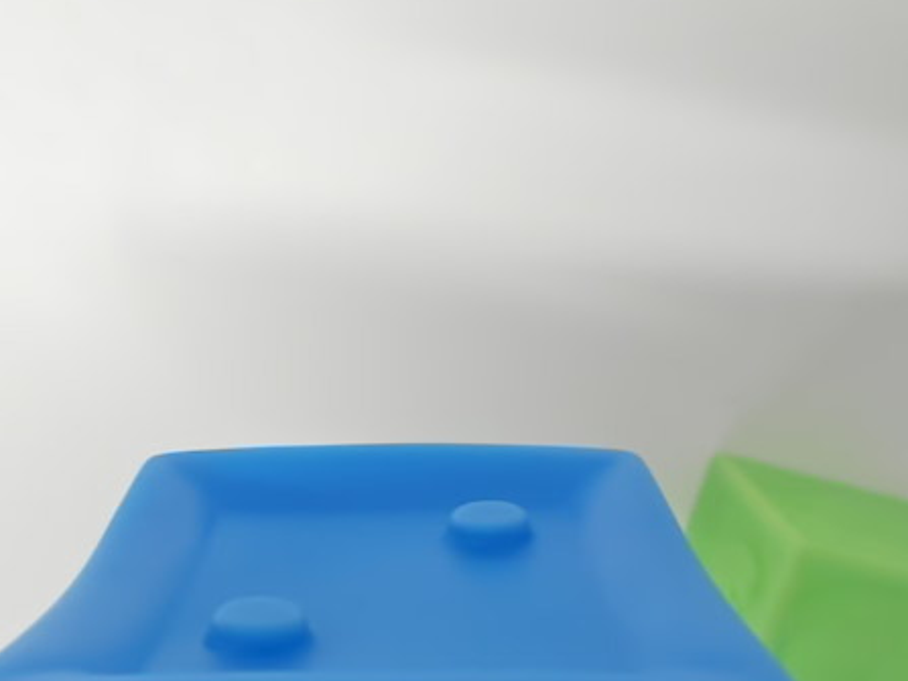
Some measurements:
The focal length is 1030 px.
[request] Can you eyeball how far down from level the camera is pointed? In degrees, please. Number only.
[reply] 79
